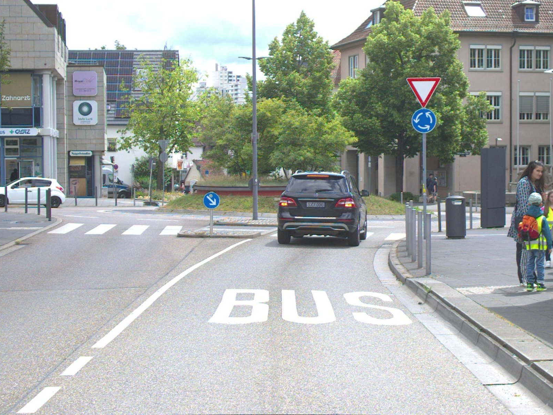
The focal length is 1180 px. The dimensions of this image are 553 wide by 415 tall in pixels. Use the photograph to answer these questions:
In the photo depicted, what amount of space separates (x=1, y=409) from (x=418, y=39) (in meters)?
67.4

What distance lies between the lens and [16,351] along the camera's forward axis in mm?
10827

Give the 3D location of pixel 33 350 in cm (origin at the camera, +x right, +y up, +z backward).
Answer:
(-221, -130, -1077)

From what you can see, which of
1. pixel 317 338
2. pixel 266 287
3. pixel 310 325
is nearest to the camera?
pixel 317 338

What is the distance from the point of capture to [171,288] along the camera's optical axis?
16818mm

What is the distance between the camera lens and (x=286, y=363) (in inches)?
395

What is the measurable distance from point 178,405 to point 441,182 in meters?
64.5

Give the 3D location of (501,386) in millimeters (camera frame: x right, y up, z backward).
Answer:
(1766, -1391, -9308)

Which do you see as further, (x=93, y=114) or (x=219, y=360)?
(x=93, y=114)

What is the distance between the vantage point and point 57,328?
12480 millimetres

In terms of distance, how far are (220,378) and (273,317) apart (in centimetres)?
415

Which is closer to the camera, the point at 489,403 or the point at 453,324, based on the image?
the point at 489,403

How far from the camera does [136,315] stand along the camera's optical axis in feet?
44.0

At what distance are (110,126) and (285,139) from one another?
2823cm

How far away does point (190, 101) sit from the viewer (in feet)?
247

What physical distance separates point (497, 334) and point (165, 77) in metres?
68.6

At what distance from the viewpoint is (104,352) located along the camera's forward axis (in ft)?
34.7

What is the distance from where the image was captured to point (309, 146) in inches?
1927

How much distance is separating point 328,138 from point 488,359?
39069 mm

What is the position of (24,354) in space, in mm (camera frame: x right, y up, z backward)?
(-2251, -1306, -10550)

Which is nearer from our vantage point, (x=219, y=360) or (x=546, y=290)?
(x=219, y=360)

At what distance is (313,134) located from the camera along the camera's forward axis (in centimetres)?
4916

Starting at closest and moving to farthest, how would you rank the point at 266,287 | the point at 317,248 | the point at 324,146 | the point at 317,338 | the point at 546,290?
the point at 317,338 → the point at 546,290 → the point at 266,287 → the point at 317,248 → the point at 324,146
